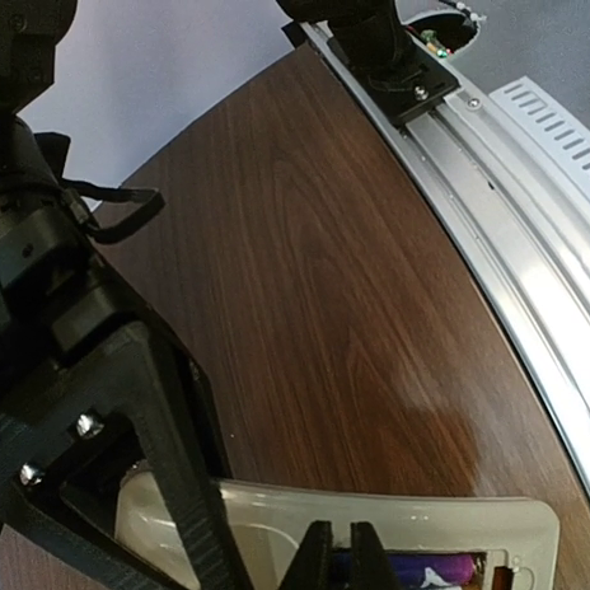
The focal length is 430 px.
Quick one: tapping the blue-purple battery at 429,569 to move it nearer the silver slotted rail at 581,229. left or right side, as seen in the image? left
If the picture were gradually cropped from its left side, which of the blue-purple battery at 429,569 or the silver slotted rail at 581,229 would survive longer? the silver slotted rail
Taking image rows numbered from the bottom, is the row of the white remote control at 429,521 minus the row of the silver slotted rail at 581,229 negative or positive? negative
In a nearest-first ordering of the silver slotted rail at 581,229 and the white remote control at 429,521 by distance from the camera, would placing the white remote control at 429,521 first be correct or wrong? correct
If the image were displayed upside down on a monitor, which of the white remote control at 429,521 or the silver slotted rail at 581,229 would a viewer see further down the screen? the silver slotted rail
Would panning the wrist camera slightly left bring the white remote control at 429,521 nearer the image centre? no
